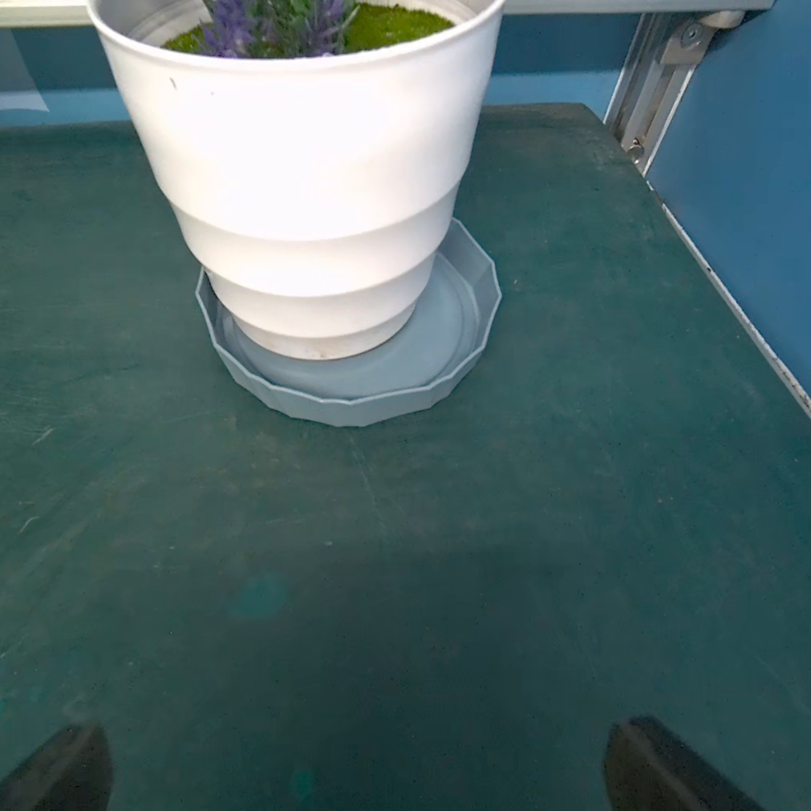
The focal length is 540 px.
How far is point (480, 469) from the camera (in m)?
0.23
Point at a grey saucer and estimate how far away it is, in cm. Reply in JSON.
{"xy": [348, 392], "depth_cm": 23.1}
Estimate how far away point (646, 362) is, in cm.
26.5
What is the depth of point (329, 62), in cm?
13.4
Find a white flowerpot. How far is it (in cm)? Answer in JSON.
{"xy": [310, 158], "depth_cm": 15.1}
